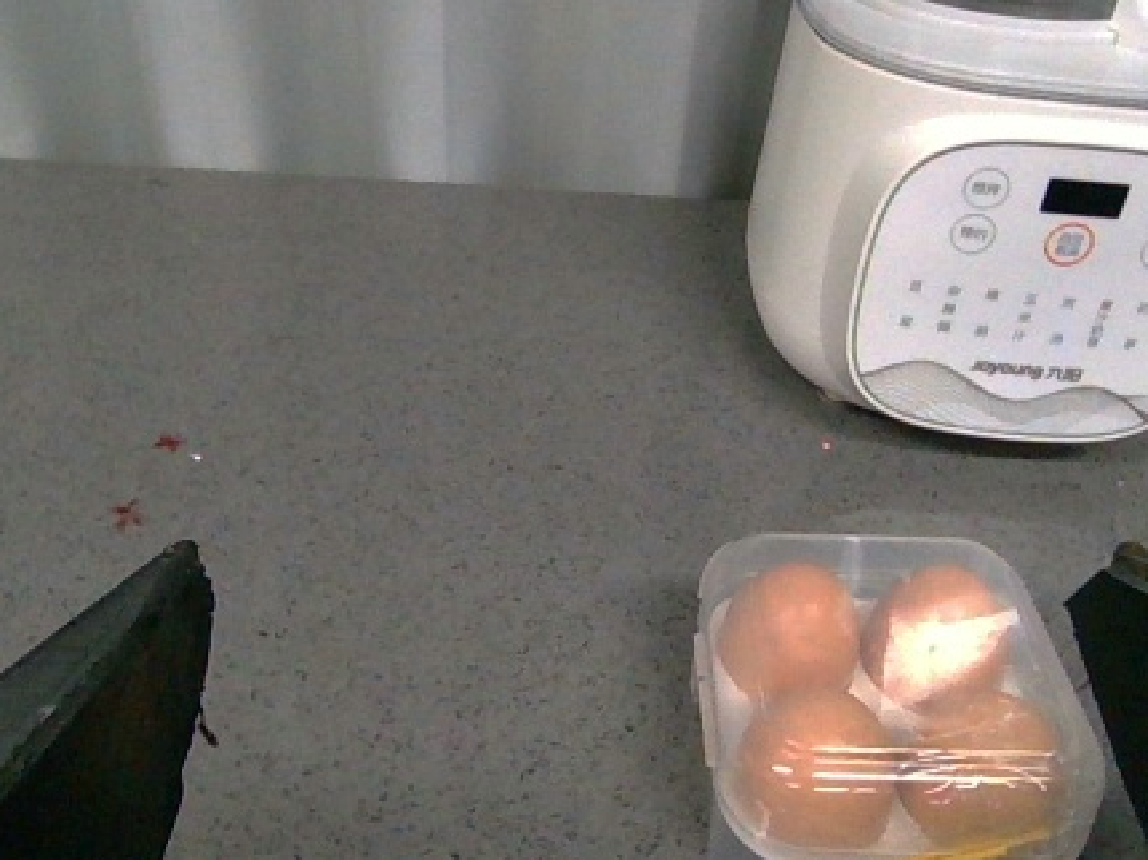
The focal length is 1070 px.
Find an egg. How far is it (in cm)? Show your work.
Position in the image: (791, 623)
Opposite edges: (715, 642), (858, 619)
Size in pixels = √((858 - 715)² + (642 - 619)²) = 145 px
Actual size ≈ 4.4 cm
Depth = focal length · actual size / size in pixels = 1070 · 4.4 / 145 = 32.5 cm
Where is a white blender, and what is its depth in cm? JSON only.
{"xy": [1026, 140], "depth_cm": 39.3}
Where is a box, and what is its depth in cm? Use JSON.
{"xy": [951, 754], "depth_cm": 27.9}
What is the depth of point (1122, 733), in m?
0.09
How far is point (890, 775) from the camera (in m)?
0.28
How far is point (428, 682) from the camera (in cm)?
36.1
